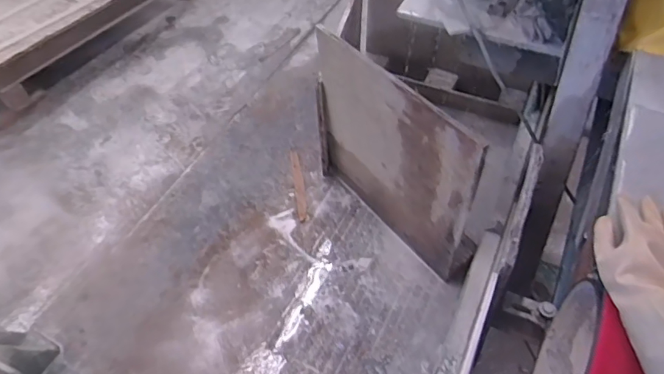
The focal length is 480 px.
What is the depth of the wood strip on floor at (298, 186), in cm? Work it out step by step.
Endpoints: (294, 150), (303, 222)
Real size: about 25.2 cm
Apparent size = sqrt((303 - 294)^2 + (222 - 150)^2) = 73 px
Depth = focal length * real size / apparent size = 480 * 25.2 / 73 = 165.7 cm
